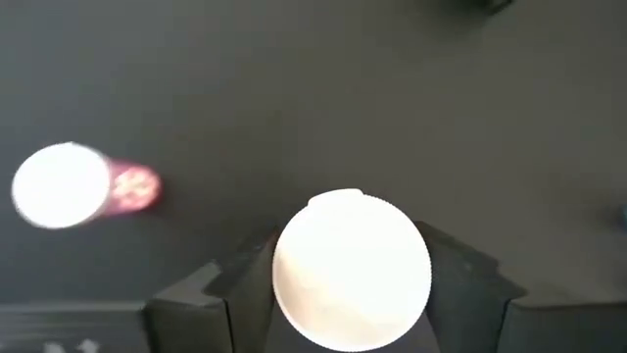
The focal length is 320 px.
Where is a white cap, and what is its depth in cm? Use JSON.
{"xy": [62, 180], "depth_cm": 10.4}
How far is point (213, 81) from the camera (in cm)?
17.0
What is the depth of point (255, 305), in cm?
7.8
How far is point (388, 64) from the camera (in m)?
0.184
